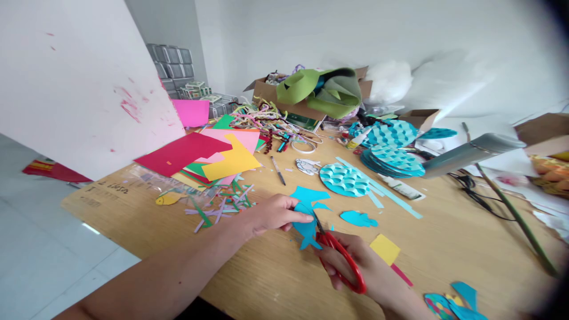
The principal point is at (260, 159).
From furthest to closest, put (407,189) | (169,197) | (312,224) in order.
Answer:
1. (407,189)
2. (169,197)
3. (312,224)

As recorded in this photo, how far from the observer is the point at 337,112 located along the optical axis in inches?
14.61

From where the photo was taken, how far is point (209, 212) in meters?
0.289

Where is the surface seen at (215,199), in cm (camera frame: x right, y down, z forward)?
(-10.1, 11.9, 31.5)

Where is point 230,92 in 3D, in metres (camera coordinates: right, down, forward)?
(-0.276, -0.835, 1.312)

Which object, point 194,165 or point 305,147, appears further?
point 305,147

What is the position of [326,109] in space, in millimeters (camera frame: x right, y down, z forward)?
(184, -183, 382)

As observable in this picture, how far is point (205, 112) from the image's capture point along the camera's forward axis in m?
0.552

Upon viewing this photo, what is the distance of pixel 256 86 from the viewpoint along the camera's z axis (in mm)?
541

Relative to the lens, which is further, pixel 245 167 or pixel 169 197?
pixel 245 167

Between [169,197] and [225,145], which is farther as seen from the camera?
[225,145]

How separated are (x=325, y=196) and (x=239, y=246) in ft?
0.834

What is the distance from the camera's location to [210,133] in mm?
489

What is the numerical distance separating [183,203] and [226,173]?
12.7 centimetres

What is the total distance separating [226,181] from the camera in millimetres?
346

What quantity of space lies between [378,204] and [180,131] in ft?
2.058

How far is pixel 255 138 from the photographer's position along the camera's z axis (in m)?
0.484

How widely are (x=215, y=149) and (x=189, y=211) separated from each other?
227mm

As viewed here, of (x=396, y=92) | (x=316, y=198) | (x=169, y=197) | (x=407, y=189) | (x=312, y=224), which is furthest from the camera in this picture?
(x=396, y=92)

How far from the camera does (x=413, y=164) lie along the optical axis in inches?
16.72

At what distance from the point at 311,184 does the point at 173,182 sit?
0.350m

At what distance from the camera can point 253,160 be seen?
15.93 inches

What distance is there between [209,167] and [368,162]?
0.512m
